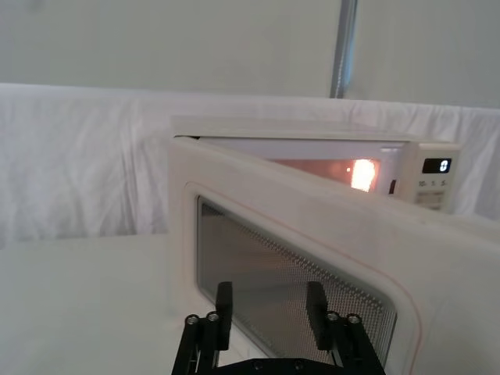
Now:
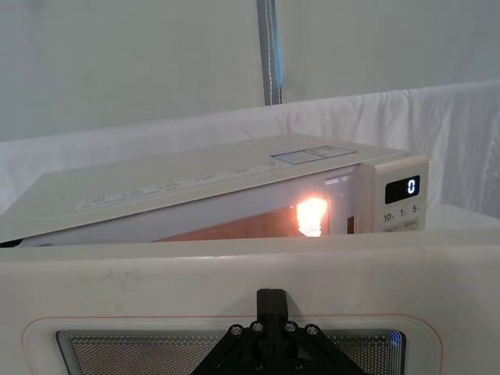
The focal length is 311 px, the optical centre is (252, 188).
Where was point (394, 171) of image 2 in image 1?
[432, 150]
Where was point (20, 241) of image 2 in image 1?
[198, 137]
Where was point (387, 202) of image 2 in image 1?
[423, 172]
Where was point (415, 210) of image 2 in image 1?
[443, 184]
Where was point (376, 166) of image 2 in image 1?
[420, 144]
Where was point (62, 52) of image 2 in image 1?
[179, 29]
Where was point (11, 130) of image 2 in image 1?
[129, 84]
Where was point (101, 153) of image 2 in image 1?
[205, 110]
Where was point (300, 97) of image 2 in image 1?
[361, 98]
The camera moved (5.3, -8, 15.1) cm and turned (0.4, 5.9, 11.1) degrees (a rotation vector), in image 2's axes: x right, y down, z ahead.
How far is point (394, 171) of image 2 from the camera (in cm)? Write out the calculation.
Match in image 1: (432, 150)
Lens distortion: small
Corrected for the turn = (432, 150) rotated by (-0.4, -5.9, -11.1) degrees = (382, 125)
Disparity in y = 125 - 171 = -46 px
Pixels from centre = 125 - 188 = -63 px
Depth = (focal length · move down - pixels from centre · move ahead) / disparity = (311 · (-8) - (-63) · 15.1) / (-46) = (-2488 - (-951.3)) / (-46) = -1536.7 / (-46) = 33.4 cm
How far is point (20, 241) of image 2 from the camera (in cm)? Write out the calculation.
Match in image 1: (198, 137)
Lens distortion: small
Corrected for the turn = (198, 137) rotated by (-0.4, -5.9, -11.1) degrees = (156, 153)
Disparity in x = 156 - 20 = 136 px
Pixels from centre = 156 - 252 = -96 px
Depth = (focal length · move right - pixels from centre · move ahead) / disparity = (311 · 5.3 - (-96) · 15.1) / 136 = (1648.3 - (-1449.6)) / 136 = 3097.9 / 136 = 22.8 cm
